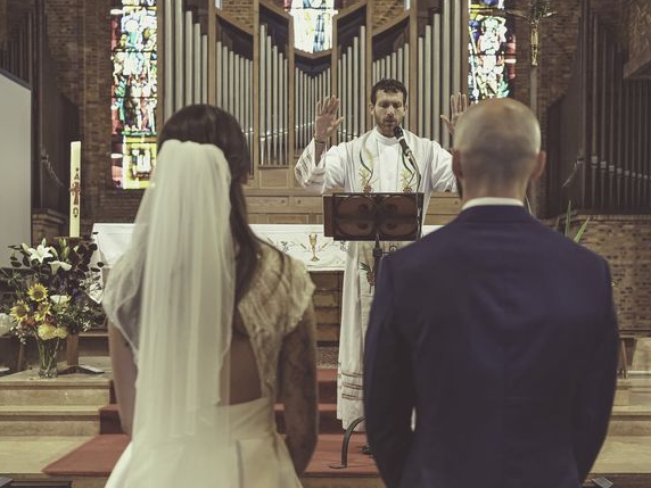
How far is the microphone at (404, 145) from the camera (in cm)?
463.5
